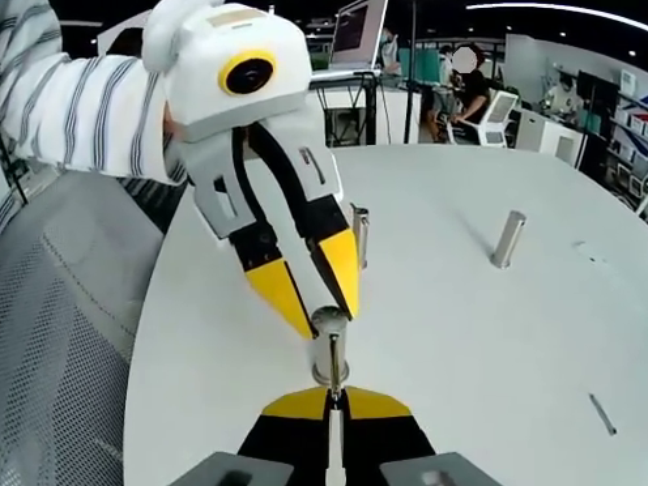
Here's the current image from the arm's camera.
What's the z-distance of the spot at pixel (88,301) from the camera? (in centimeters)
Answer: about 20.4 cm
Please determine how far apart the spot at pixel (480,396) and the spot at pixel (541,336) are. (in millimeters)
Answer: about 98 mm
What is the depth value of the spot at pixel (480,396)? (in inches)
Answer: about 6.1 in
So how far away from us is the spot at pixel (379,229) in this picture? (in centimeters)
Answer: about 33.0 cm
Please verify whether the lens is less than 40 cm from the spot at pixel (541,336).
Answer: yes
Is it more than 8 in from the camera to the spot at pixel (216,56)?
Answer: no
